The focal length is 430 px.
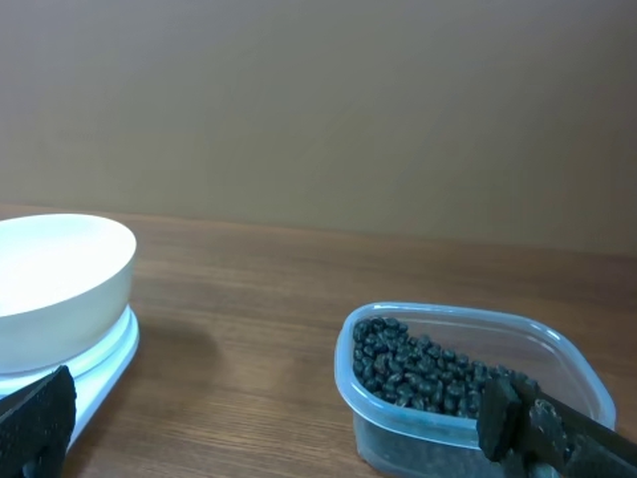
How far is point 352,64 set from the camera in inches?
21.42

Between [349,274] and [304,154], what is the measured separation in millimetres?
184

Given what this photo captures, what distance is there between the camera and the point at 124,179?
64.1cm

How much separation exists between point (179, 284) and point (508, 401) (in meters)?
0.44

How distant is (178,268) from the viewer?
51.4 cm

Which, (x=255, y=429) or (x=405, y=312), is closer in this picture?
(x=255, y=429)

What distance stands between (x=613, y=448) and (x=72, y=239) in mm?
418

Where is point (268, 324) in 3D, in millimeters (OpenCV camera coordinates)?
(-50, 85, 425)

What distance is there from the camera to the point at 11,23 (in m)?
0.56

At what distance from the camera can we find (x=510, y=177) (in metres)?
0.59

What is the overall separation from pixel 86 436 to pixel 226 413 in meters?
0.10

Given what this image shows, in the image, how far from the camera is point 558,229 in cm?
61.1

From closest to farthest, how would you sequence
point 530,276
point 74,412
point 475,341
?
point 74,412
point 475,341
point 530,276

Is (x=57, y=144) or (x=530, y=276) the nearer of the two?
(x=530, y=276)

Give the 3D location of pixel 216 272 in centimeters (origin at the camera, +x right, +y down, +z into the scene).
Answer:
(-12.3, 4.1, 51.0)

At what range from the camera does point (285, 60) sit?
1.801ft

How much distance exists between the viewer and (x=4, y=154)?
642 mm

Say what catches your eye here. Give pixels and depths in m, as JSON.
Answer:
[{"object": "tub", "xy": [463, 397], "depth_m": 0.274}, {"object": "pellets", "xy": [422, 365], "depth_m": 0.295}, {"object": "bowl", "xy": [11, 287], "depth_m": 0.361}]
